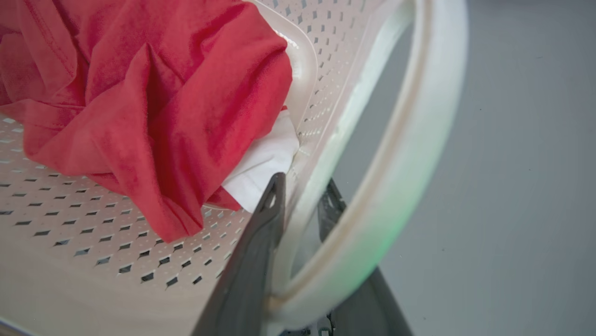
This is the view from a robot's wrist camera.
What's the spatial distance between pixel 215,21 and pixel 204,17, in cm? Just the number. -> 1
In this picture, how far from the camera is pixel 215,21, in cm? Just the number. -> 20
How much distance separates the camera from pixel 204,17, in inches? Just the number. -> 8
